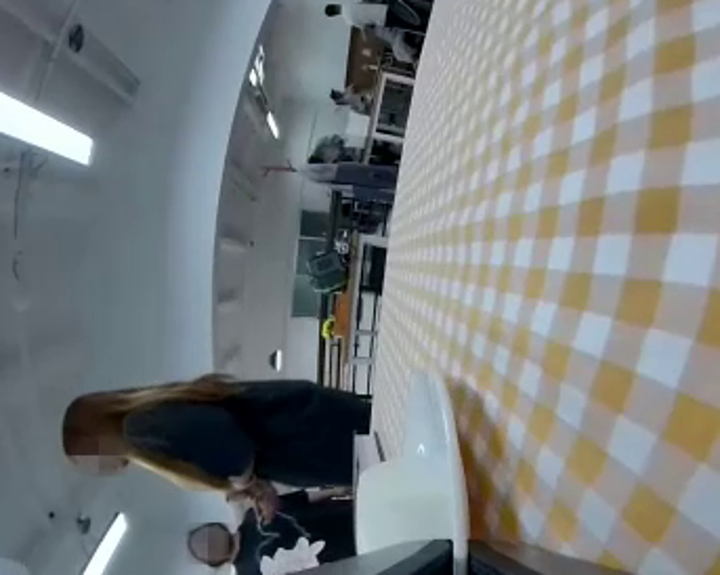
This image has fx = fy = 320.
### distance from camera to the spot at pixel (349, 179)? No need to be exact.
284 cm

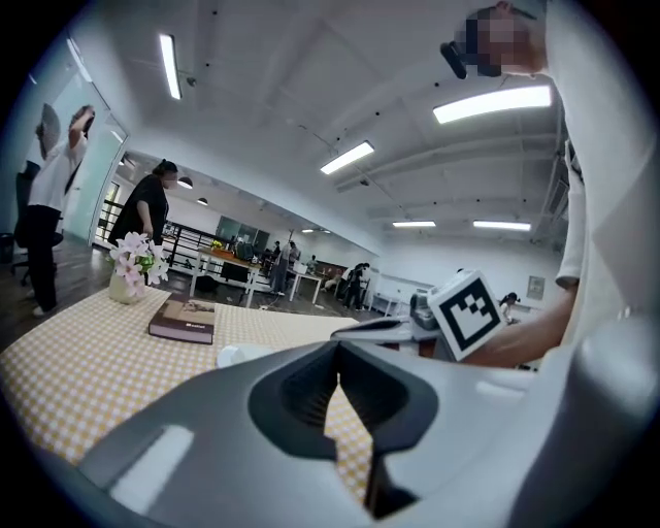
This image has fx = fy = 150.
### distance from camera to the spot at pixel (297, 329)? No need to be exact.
60 cm

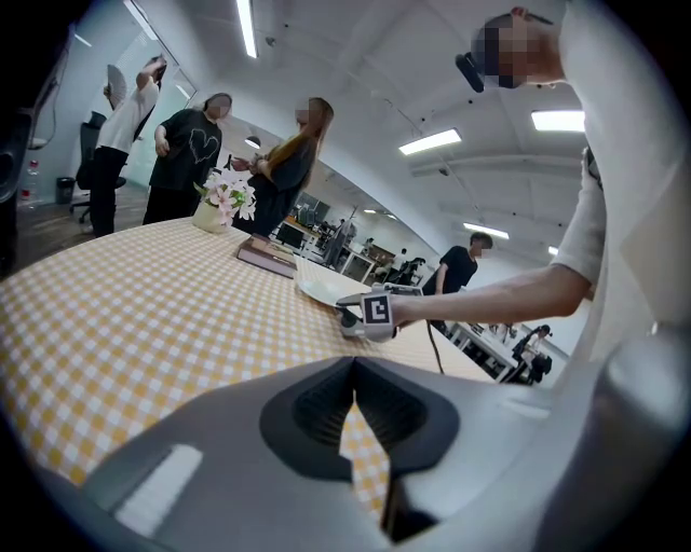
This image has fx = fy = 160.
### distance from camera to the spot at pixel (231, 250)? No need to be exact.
38 cm

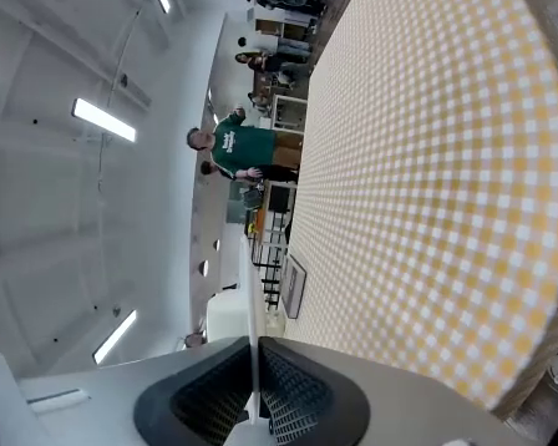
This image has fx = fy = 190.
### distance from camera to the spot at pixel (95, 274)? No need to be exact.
224 cm

